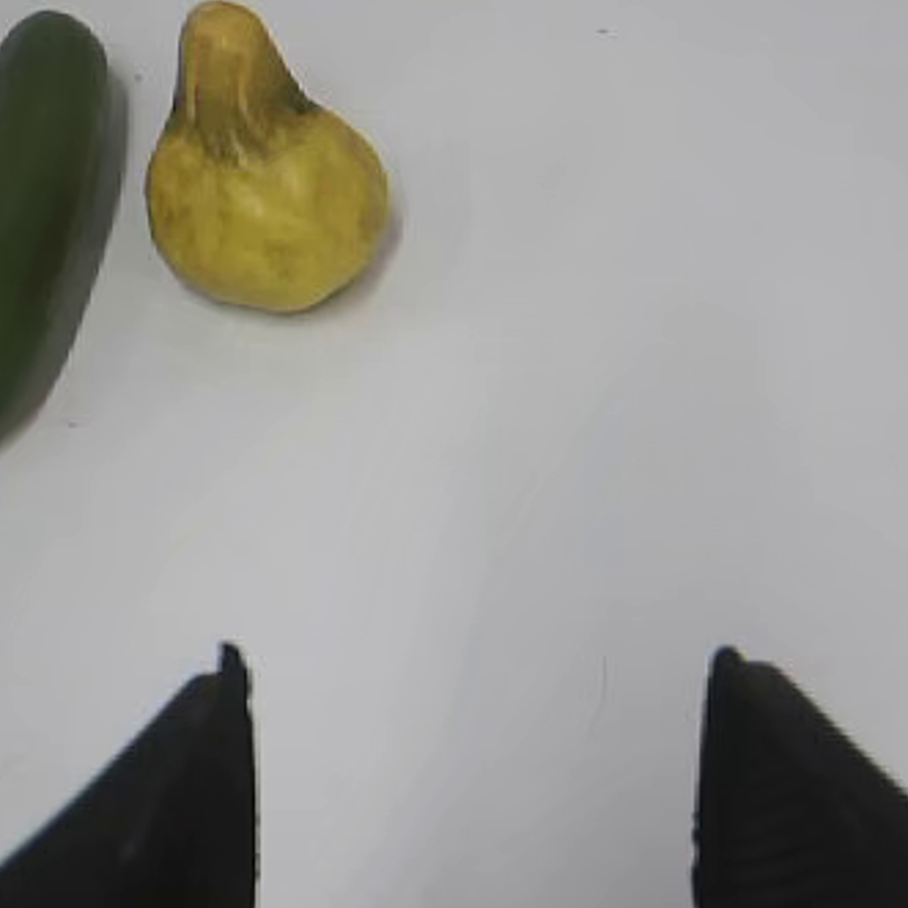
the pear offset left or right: left: 5.7 cm
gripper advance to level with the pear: 28.9 cm
